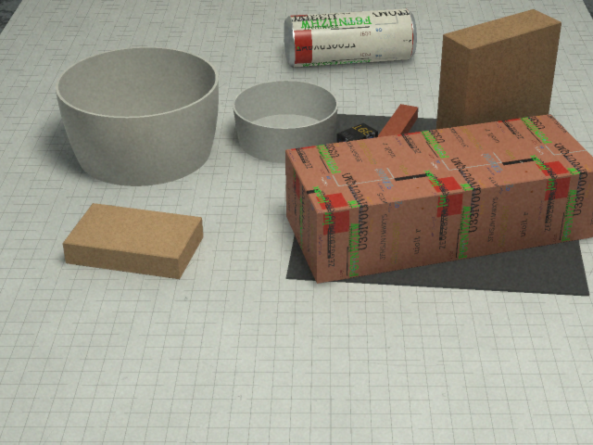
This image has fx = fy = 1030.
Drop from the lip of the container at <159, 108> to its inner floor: 6.9 centimeters
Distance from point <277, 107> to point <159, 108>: 11.2 centimeters
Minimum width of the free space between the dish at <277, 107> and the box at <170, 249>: 12.4 centimeters
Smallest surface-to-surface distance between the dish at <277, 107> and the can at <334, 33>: 9.0 centimeters
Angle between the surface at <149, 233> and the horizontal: 0°
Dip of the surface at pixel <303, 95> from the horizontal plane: 84°
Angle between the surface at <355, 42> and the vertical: 14°
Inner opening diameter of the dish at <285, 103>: 9.2 centimeters
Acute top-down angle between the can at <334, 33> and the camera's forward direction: 82°
